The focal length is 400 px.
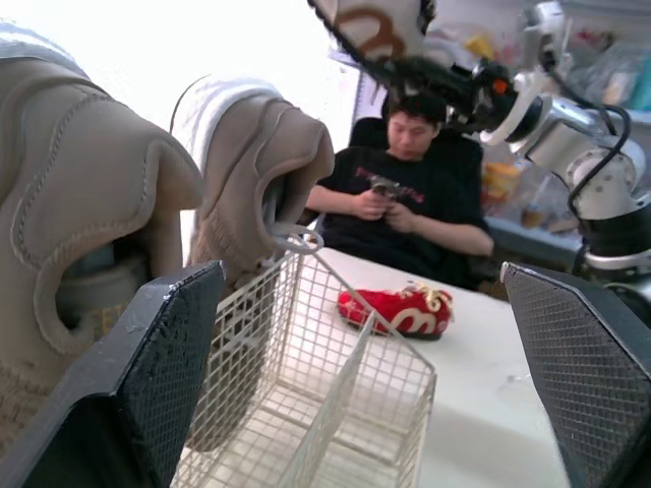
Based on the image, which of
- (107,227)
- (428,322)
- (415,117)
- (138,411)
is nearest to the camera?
(138,411)

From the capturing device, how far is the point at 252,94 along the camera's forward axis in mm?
261

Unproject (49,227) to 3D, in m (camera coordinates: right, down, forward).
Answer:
(-0.078, -0.004, 0.113)

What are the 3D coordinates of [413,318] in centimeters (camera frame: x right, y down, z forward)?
(12.8, 11.1, 57.7)

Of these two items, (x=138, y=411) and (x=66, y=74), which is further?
(x=66, y=74)

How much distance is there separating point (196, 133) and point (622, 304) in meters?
0.25

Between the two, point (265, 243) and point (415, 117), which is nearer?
point (265, 243)

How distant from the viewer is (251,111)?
250 millimetres

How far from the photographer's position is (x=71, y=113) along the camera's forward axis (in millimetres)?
121

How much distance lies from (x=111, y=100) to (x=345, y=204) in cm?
108.2

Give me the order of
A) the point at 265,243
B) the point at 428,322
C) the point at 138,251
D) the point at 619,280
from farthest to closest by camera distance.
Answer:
the point at 428,322 > the point at 619,280 > the point at 265,243 > the point at 138,251

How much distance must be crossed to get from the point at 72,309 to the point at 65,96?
7.8 centimetres

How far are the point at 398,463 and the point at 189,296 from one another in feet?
1.23

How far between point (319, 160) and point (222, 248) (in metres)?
0.08

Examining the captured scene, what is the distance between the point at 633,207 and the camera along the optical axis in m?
0.33

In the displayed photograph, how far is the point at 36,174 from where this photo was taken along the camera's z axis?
0.365 ft

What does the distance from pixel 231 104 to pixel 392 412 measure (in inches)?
14.03

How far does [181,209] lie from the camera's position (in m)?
0.15

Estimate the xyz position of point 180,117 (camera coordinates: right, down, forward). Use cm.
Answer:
(-9.7, -8.4, 27.0)

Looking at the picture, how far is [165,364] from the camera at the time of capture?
67mm

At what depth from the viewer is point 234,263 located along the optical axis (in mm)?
256

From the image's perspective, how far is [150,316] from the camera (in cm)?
6.7

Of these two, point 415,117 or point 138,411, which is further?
point 415,117
